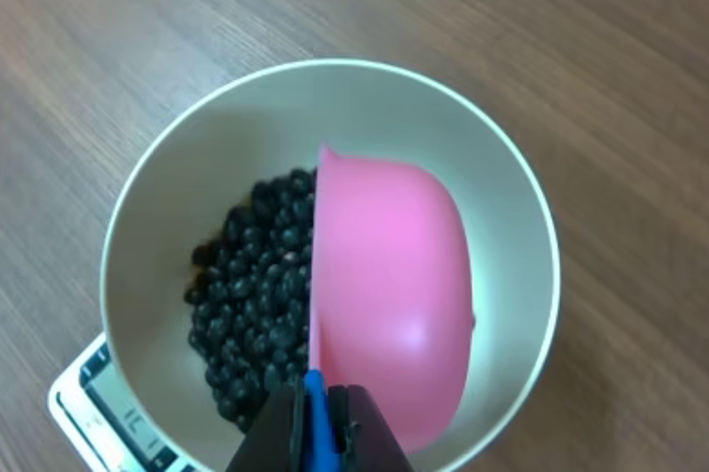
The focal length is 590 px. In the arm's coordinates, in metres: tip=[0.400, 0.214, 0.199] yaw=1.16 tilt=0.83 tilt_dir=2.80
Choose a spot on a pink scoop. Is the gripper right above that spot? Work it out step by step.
Pink scoop: at (390, 332)
Spot straight below the gripper: (354, 434)
Error right in the image ~ 0.013 m
Error up in the image ~ 0.016 m
Image right, in the arm's axes = (cos(yaw), sin(yaw)) = (cos(1.16), sin(1.16)) = (0.399, 0.917)
Image up, in the arm's axes = (-sin(yaw), cos(yaw)) = (-0.917, 0.399)
Move = error right * image right + error up * image up = 0.013 * (0.399, 0.917) + 0.016 * (-0.917, 0.399) = (-0.009, 0.018) m
New position = tip + move = (0.400, 0.214) + (-0.009, 0.018) = (0.391, 0.232) m
Distance to move = sqrt((-0.009)**2 + 0.018**2) = 0.02012 m
Lined up (within 0.02 m)? 0.02012 >= 0.02, so no
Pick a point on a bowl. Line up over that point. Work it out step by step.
Bowl: at (358, 106)
Spot straight below the gripper: (354, 434)
Error right in the image ~ 0.005 m
Error up in the image ~ 0.135 m
Image right, in the arm's axes = (cos(yaw), sin(yaw)) = (cos(1.16), sin(1.16)) = (0.399, 0.917)
Image up, in the arm's axes = (-sin(yaw), cos(yaw)) = (-0.917, 0.399)
Move = error right * image right + error up * image up = 0.005 * (0.399, 0.917) + 0.135 * (-0.917, 0.399) = (-0.122, 0.058) m
New position = tip + move = (0.400, 0.214) + (-0.122, 0.058) = (0.278, 0.272) m
Distance to move = sqrt((-0.122)**2 + 0.058**2) = 0.135 m
Lined up before the move (within 0.02 m)? 0.135 >= 0.02, so no
